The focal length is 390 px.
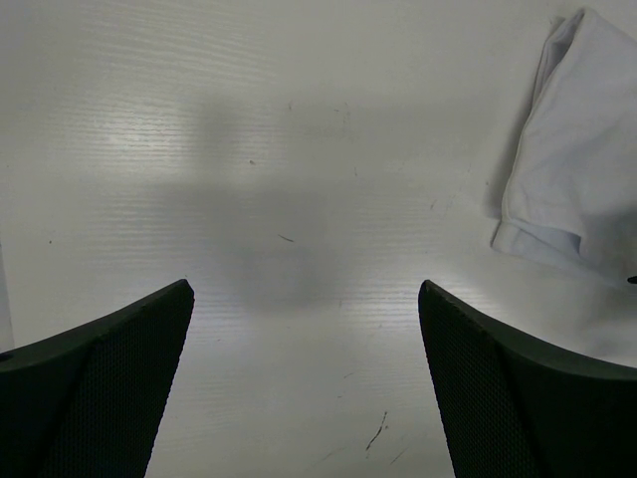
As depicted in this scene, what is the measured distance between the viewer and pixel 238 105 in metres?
0.248

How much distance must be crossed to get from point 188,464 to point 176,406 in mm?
53

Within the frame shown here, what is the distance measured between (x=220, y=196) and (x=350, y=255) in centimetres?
10.4

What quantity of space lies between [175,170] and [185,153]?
1.2 centimetres

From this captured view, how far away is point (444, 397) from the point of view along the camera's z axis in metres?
0.116

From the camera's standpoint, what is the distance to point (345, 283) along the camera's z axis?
0.298 m

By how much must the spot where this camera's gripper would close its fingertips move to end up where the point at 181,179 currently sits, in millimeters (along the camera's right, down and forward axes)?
(-82, -57, 101)

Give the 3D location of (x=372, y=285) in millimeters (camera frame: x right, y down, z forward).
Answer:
(42, 33, 304)

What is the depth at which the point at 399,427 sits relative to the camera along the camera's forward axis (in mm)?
346

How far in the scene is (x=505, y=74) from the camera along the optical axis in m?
0.290

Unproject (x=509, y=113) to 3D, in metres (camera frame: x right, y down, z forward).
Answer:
(0.147, -0.100, 0.299)

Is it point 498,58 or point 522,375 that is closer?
point 522,375

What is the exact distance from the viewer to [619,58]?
0.978ft

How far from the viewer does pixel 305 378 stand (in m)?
0.309

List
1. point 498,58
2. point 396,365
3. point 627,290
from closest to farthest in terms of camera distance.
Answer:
point 498,58 < point 396,365 < point 627,290

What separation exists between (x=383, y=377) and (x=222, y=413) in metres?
0.133

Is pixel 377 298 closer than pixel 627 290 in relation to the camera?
Yes

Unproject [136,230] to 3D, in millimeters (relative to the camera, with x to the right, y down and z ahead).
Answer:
(-117, -8, 250)

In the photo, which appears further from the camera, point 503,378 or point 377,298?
point 377,298

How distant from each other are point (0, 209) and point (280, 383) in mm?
218

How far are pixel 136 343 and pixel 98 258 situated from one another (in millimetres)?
173

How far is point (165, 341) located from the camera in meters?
0.122

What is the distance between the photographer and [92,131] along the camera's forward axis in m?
0.231

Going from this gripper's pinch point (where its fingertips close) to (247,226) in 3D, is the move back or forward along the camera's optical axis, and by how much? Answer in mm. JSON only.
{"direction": "forward", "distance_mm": 119}

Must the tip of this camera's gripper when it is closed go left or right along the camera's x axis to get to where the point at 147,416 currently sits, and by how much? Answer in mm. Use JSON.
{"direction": "left", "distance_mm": 42}

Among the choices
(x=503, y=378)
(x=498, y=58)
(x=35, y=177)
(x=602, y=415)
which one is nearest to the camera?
(x=602, y=415)

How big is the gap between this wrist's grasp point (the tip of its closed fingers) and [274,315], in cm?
14.7
